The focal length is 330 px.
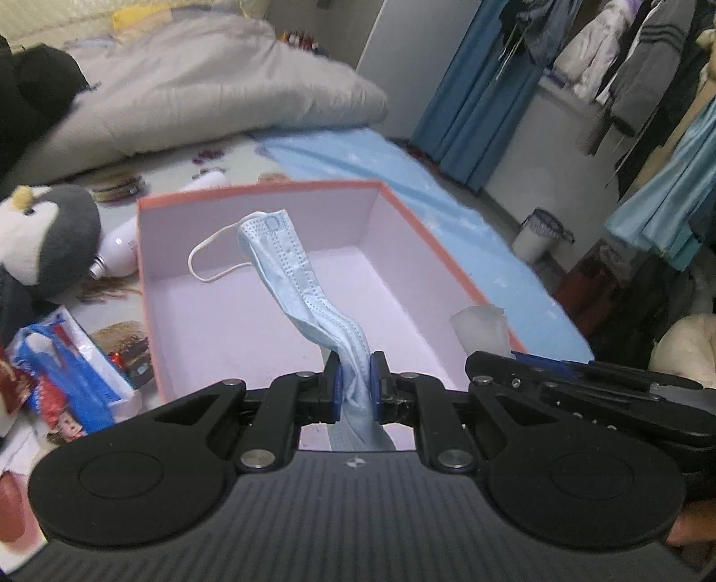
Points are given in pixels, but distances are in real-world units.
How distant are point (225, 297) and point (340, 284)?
152 mm

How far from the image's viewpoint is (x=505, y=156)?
2.007 meters

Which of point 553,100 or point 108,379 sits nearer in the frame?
point 108,379

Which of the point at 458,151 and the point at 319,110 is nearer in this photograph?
the point at 319,110

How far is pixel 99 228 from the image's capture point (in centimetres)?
30.6

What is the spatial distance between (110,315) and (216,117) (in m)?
0.395

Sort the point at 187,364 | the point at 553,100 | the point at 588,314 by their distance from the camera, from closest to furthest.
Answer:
the point at 187,364 → the point at 588,314 → the point at 553,100

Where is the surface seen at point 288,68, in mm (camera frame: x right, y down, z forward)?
(-205, -629, 833)

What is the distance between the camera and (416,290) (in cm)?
42.0

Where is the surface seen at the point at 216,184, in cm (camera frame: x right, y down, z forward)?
(-19.6, -13.5, 42.4)

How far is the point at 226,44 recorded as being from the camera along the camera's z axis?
740 mm

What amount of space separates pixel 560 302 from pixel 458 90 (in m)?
1.496

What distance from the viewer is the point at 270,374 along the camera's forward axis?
1.081 feet

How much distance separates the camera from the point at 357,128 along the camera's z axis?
861 mm

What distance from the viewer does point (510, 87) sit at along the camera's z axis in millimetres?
1646

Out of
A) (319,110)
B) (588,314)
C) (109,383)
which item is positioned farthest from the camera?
(588,314)

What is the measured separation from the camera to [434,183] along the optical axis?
2.578ft

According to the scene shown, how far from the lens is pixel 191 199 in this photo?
0.308 meters

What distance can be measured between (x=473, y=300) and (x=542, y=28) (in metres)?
1.193

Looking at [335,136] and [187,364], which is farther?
[335,136]

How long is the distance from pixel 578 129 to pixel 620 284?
1.014 metres

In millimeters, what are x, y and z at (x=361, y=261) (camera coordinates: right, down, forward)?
(5, -30, 491)

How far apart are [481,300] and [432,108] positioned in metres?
2.162
